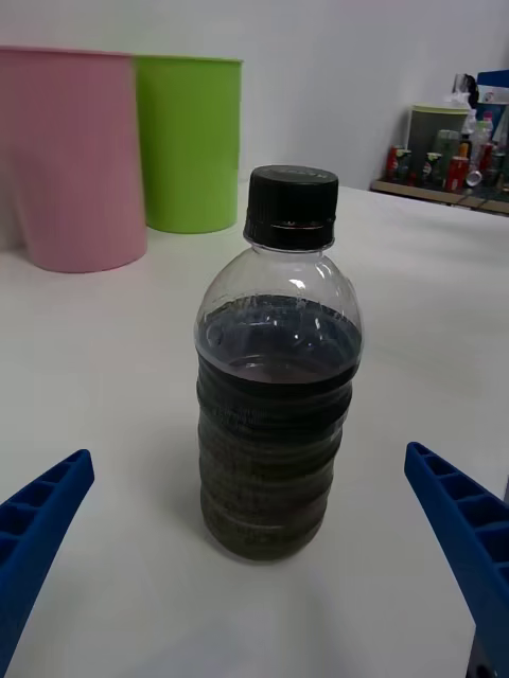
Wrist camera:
What's the actual width across the bottle? Use cm. Digits only.
6.3
Checking: how far is the bottle from my camera right now? Use cm. Digits only.
14.7
